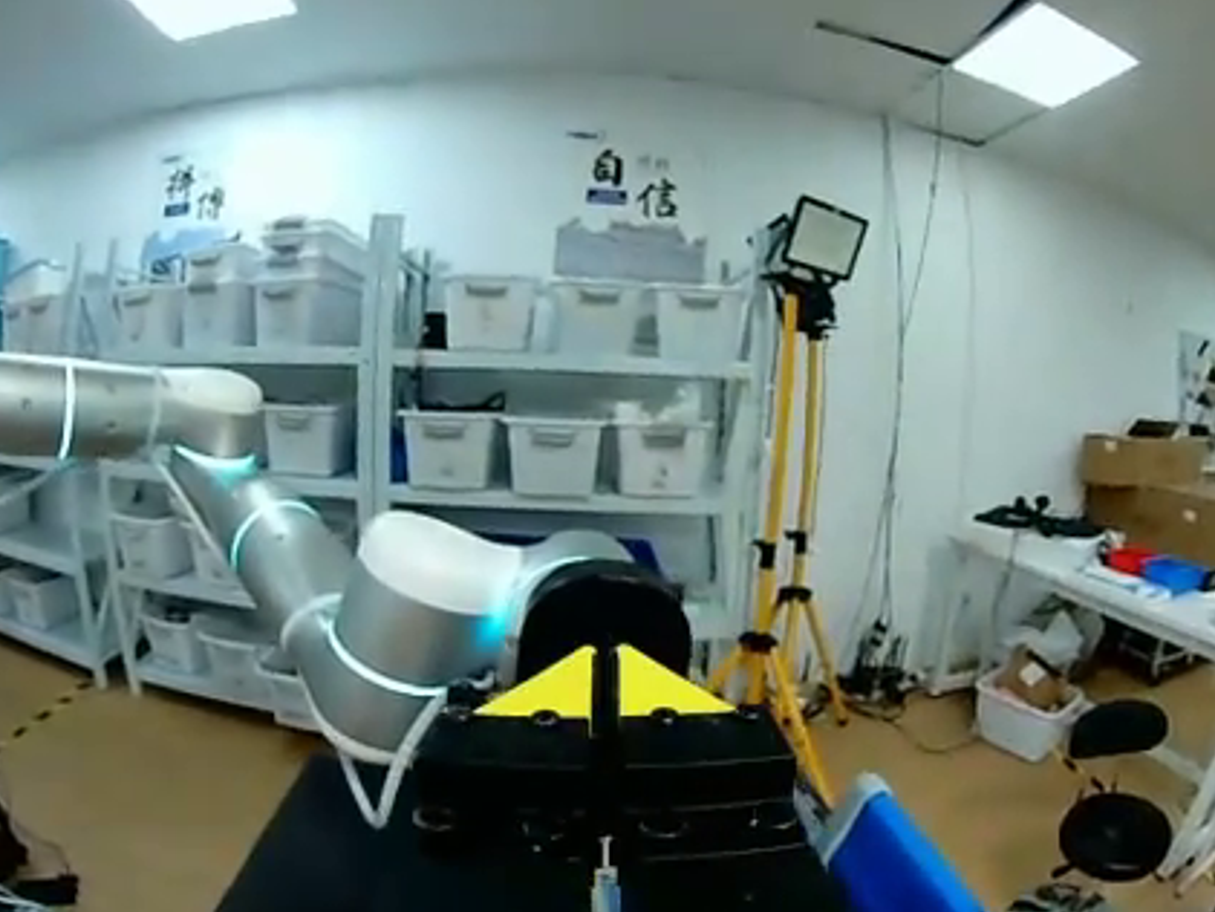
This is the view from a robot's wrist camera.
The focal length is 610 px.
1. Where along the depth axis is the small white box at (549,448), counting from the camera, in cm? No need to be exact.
173
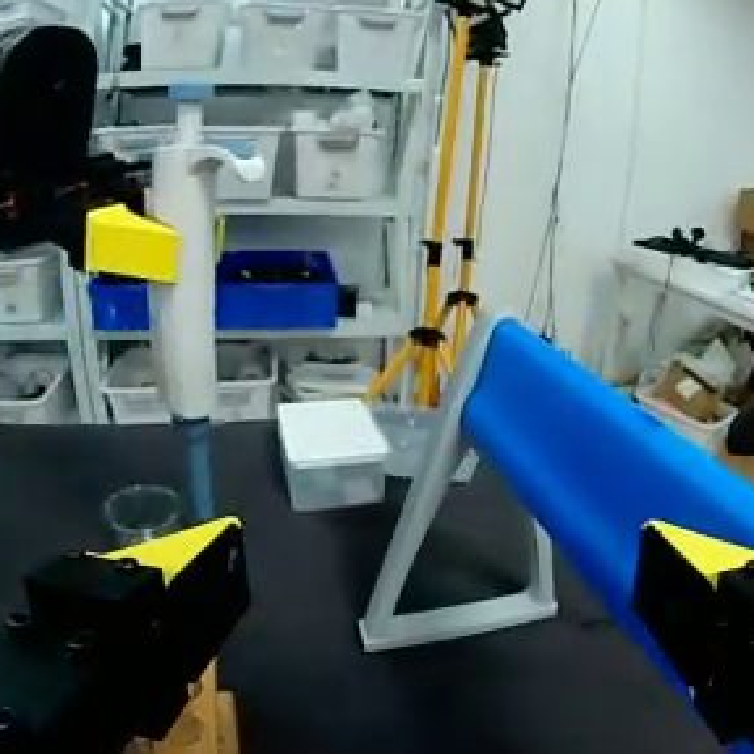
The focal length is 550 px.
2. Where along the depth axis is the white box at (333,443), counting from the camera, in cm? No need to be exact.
56
